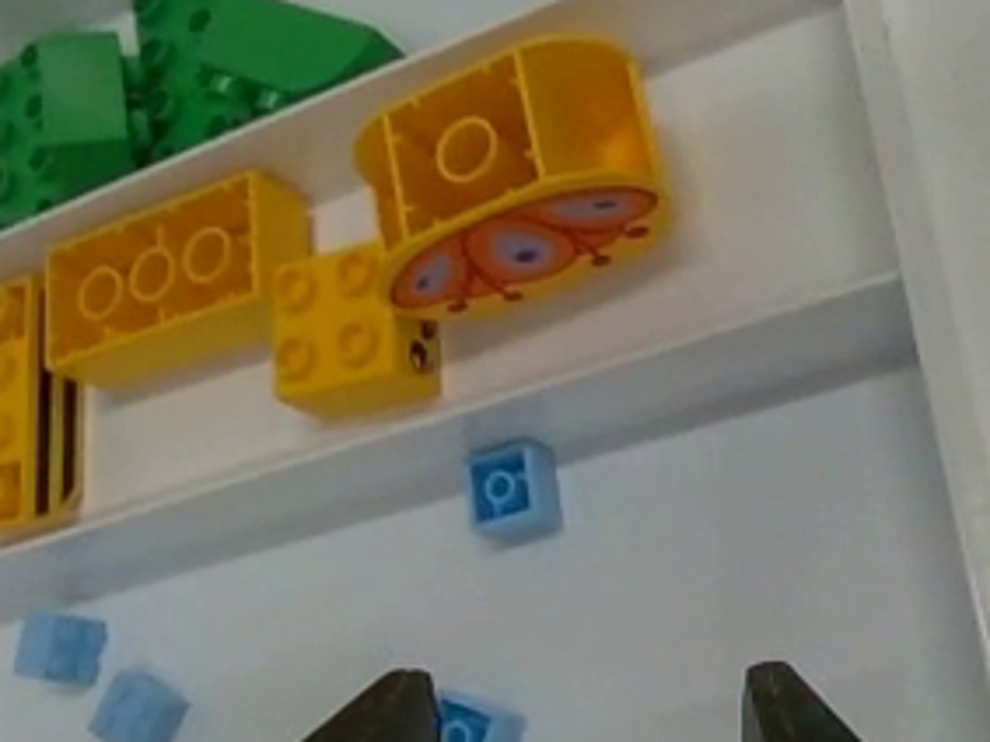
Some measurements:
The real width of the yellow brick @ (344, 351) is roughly 3cm.
